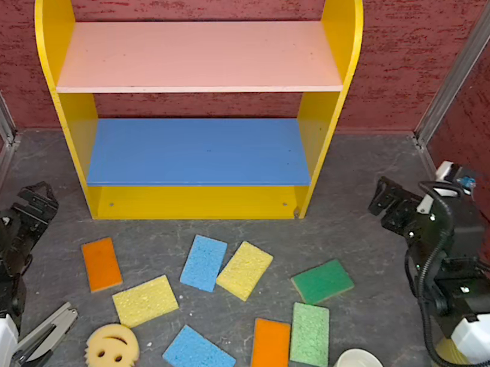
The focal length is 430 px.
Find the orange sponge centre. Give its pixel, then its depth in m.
(270, 345), 0.850 m
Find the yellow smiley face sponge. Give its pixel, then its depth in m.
(114, 344), 0.827 m
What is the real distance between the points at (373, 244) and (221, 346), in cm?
42.7
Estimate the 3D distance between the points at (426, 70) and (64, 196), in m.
0.981
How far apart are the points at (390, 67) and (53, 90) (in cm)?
83.7
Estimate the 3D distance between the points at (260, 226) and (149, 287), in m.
0.302
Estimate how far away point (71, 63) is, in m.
0.784
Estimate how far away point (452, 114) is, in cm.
115.9
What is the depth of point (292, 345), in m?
0.844
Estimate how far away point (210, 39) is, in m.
0.829
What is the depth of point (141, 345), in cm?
85.6
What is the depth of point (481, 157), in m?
1.038
